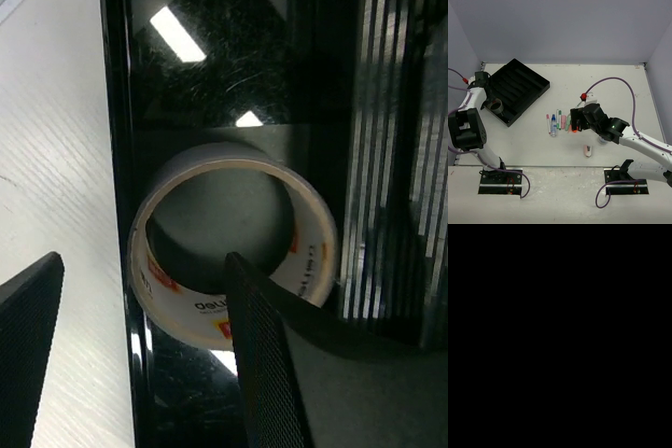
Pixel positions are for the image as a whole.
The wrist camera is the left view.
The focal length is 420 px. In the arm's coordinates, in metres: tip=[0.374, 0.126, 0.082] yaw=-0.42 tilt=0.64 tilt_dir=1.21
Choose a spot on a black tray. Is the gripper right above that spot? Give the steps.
Black tray: pixel (209, 48)
Where the gripper would land: (145, 256)
Error right in the picture ≈ 0.027 m
Error up in the picture ≈ 0.089 m
Picture right, in the arm's axes = (cos(yaw), sin(yaw)) = (cos(-0.42), sin(-0.42)) = (0.913, -0.408)
Picture up, in the arm's axes = (-sin(yaw), cos(yaw)) = (0.408, 0.913)
Move = error right × picture right + error up × picture up = 0.027 × (0.913, -0.408) + 0.089 × (0.408, 0.913) = (0.061, 0.070) m
Goal = tip + move = (0.374, 0.126) + (0.061, 0.070) = (0.435, 0.196) m
Distance to move = √(0.061² + 0.070²) = 0.093 m
Lined up (within 0.02 m)? 0.093 ≥ 0.02, so no
